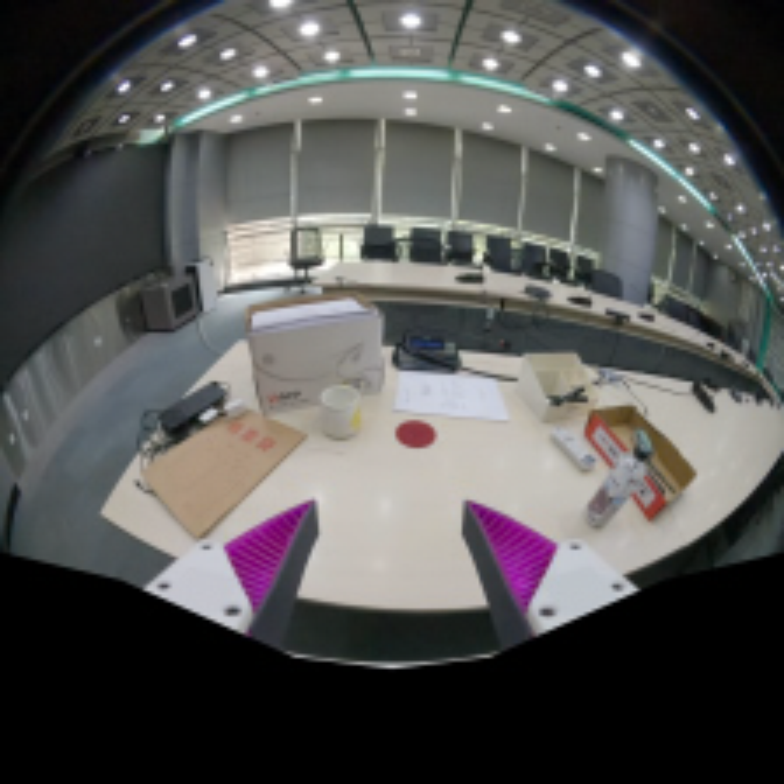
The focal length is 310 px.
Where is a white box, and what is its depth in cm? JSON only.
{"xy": [316, 348], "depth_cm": 67.0}
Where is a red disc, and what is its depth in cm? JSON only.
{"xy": [418, 439], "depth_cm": 67.4}
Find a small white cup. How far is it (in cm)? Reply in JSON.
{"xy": [341, 411], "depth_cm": 61.9}
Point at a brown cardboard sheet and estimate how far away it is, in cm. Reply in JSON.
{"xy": [222, 470], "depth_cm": 54.1}
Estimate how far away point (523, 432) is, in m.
0.705
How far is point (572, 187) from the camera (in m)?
4.389
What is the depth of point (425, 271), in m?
2.357
